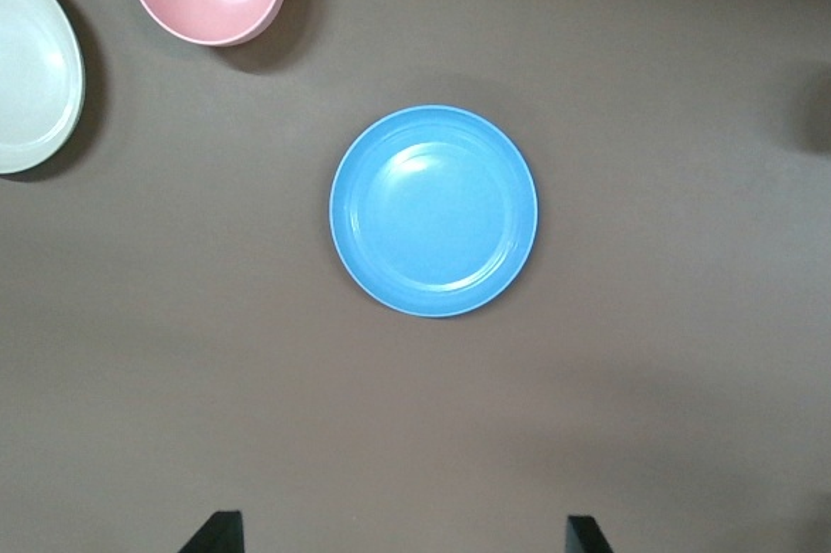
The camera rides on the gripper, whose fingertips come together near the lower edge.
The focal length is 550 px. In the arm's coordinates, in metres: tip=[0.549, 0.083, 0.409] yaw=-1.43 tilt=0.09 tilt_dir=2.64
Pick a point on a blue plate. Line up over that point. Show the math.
Blue plate: pixel (434, 197)
Going straight down, the gripper lands at: (453, 313)
Error right in the image: about -0.017 m
Error up in the image: about 0.113 m
Image right, in the arm's axes = (cos(yaw), sin(yaw)) = (cos(-1.43), sin(-1.43)) = (0.140, -0.990)
Image up, in the arm's axes = (-sin(yaw), cos(yaw)) = (0.990, 0.140)
Move = error right * image right + error up * image up = -0.017 * (0.140, -0.990) + 0.113 * (0.990, 0.140) = (0.109, 0.033) m
Goal = tip + move = (0.549, 0.083) + (0.109, 0.033) = (0.658, 0.116) m
Distance to move = sqrt(0.109^2 + 0.033^2) = 0.114 m
Lined up before moving (within 0.02 m)? 0.114 >= 0.02, so no
